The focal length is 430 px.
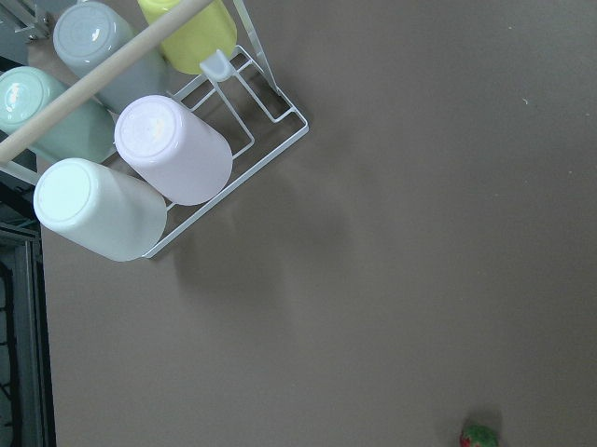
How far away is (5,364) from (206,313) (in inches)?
42.59

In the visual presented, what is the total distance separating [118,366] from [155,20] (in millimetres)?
333

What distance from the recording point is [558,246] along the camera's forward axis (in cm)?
41.2

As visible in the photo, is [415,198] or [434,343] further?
[415,198]

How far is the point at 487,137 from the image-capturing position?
443mm

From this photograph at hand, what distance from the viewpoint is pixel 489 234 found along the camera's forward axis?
0.423m

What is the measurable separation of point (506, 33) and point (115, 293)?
0.503 meters

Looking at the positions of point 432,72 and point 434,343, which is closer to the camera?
point 434,343

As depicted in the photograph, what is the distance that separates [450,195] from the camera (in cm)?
43.6

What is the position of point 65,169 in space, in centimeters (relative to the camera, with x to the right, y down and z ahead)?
(-16.9, -4.1, 31.3)

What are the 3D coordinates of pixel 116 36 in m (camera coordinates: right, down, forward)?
(-0.144, -0.149, 0.341)

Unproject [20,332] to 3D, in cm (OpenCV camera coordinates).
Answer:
(-79.1, 30.4, 122.6)

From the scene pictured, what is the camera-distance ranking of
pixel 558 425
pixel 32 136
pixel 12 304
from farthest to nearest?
pixel 12 304 → pixel 558 425 → pixel 32 136

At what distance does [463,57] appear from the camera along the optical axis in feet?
1.522

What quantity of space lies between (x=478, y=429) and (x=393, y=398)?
7.5 cm

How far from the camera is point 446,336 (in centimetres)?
41.0

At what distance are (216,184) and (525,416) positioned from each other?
0.343m

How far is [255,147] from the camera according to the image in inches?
18.68

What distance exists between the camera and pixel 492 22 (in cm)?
46.7

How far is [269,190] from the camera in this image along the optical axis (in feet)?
1.521

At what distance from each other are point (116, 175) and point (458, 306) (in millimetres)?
325

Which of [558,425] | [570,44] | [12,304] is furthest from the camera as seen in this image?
[12,304]

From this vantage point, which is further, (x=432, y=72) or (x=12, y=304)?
(x=12, y=304)
